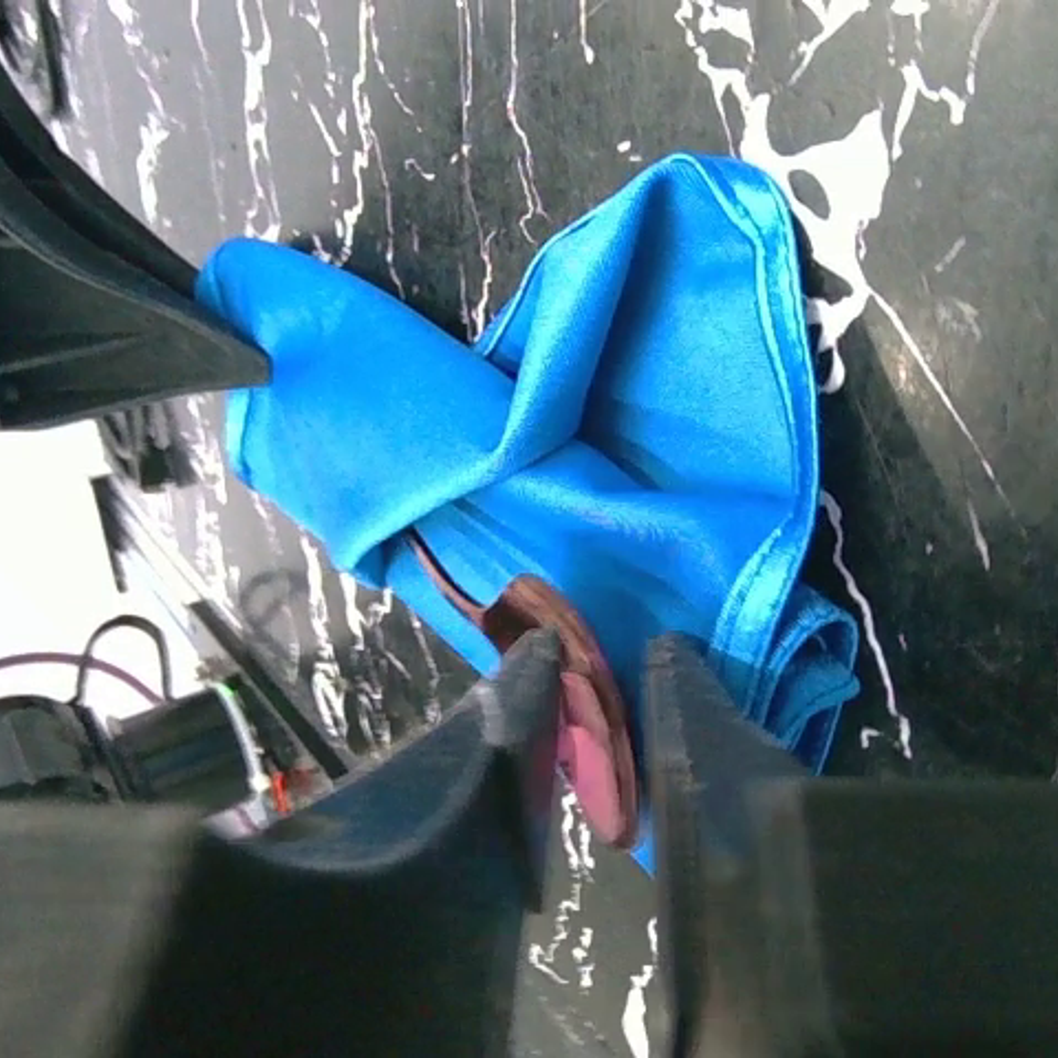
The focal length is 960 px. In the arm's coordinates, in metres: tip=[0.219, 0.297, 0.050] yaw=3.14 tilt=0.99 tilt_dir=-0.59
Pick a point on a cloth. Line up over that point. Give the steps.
Cloth: at (587, 450)
Where the gripper would land: (639, 636)
Gap right in the picture ≈ -0.030 m
Gap up in the picture ≈ 0.021 m
Picture right, in the arm's axes = (cos(yaw), sin(yaw)) = (cos(3.14), sin(3.14)) = (-1.000, 0.002)
Picture up, in the arm's axes = (-sin(yaw), cos(yaw)) = (-0.002, -1.000)
Move = gap right × picture right + gap up × picture up = -0.030 × (-1.000, 0.002) + 0.021 × (-0.002, -1.000) = (0.030, -0.021) m
Target = tip + move = (0.219, 0.297) + (0.030, -0.021) = (0.249, 0.276) m
Distance to move = √(0.030² + (-0.021)²) = 0.037 m
Lined up to begin with (within 0.02 m)? 0.037 ≥ 0.02, so no
